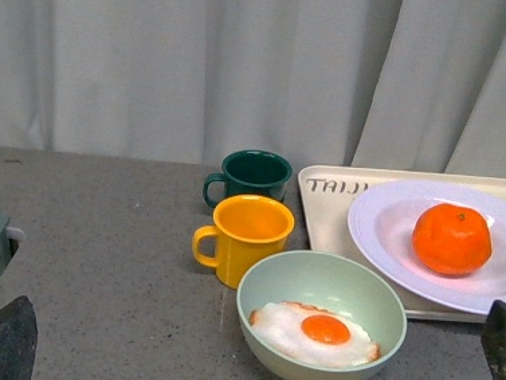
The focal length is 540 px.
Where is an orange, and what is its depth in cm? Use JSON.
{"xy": [452, 245], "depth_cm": 51.3}
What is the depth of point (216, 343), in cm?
45.2
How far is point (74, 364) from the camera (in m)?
0.419
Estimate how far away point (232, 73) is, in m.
0.642
